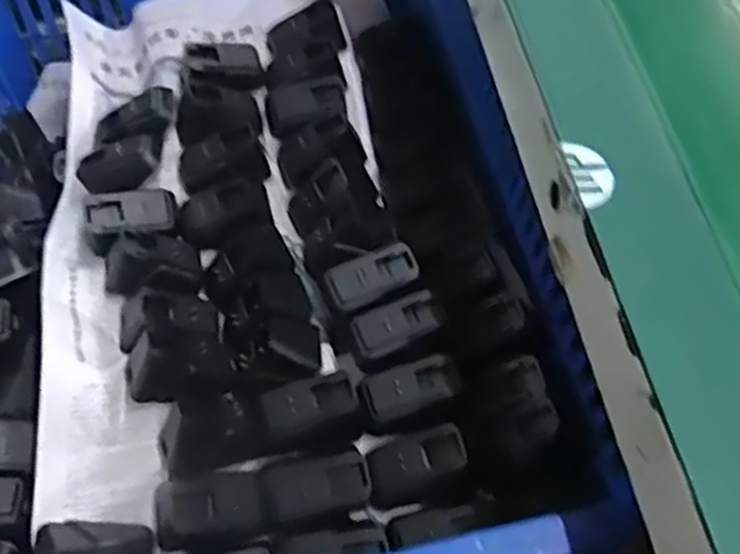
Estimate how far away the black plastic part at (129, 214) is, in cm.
56.9
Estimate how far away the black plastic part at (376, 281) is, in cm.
54.2
